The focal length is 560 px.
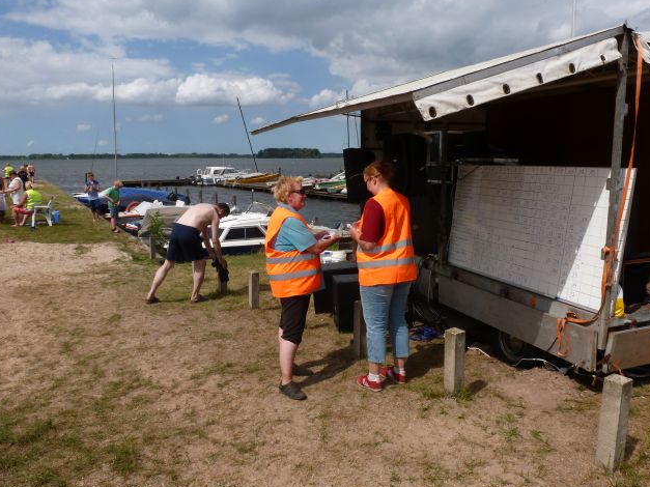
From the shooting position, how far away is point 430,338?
617 centimetres

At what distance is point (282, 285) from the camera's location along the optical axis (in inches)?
175

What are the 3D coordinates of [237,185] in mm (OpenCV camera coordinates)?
(-8601, -5681, 55617)

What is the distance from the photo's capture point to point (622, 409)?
338cm

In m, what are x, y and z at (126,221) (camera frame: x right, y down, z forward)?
(-7.78, -0.88, 22.13)

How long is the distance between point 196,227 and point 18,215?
1064 centimetres

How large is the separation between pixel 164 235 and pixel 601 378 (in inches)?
526

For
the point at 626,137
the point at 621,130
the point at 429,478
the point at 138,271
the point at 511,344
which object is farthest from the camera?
the point at 138,271

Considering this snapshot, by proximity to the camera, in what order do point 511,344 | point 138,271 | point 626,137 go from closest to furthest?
point 511,344 < point 626,137 < point 138,271

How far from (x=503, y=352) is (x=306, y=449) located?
2.49 meters

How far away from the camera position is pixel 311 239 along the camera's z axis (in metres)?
4.42

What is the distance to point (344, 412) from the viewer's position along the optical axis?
4359mm

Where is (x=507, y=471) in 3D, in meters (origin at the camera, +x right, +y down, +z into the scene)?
(1.14, 1.43, 3.52)

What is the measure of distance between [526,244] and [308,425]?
253 centimetres

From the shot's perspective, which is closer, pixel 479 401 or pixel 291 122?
pixel 479 401

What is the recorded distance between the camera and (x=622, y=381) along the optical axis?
333 centimetres

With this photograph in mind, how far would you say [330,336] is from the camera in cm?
630

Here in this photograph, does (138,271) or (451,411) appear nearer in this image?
(451,411)

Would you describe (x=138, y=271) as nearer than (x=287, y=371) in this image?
No

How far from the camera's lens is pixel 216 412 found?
446cm

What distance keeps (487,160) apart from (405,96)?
6.80 ft

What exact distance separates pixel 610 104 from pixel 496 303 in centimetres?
280

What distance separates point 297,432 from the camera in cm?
409
